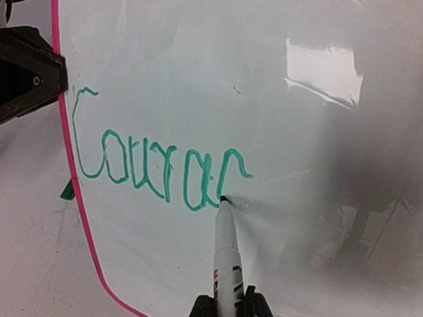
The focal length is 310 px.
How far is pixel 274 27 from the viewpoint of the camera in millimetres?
102

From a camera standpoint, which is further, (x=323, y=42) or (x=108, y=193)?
(x=108, y=193)

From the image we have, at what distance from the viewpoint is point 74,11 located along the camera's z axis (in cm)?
14.6

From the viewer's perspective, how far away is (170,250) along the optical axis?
0.570ft

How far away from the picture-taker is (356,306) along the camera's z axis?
126 millimetres

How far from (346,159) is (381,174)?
0.014 meters

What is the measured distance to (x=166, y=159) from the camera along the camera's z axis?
149 millimetres

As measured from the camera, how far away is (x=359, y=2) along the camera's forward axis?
0.084 metres

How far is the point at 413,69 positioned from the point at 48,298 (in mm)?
379

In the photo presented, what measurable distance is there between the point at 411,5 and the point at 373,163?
57 mm

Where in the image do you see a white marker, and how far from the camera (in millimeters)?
(227, 268), 104 millimeters

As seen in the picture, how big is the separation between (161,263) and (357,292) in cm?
11.4

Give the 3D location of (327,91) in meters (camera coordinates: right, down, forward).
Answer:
(0.040, -0.023, 0.101)

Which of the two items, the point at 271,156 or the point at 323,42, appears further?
the point at 271,156

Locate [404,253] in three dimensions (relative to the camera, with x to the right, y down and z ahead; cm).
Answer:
(7.8, 3.9, 10.6)

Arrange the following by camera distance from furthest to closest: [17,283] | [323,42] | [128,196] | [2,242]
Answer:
[2,242] > [17,283] > [128,196] > [323,42]

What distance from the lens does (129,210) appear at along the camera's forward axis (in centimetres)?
17.9

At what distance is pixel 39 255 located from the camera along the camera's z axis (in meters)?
0.331
